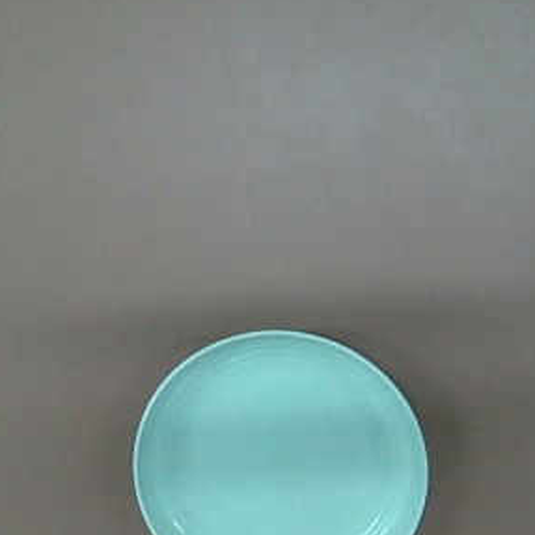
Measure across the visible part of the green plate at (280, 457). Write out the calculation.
True size ≈ 19.6 cm
Opposite edges: (135, 469), (427, 469)
Apparent size = 427 − 135 = 292 px
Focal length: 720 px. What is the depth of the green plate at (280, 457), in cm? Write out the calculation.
Depth = focal length × true size ÷ apparent size = 720 × 19.6 ÷ 292 = 48.3 cm
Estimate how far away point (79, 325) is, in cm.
50.0
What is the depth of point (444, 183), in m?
0.464
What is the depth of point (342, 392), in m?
0.488
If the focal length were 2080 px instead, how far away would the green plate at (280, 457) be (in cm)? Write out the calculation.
Depth = focal length × true size ÷ apparent size = 2080 × 19.6 ÷ 292 = 139.6 cm
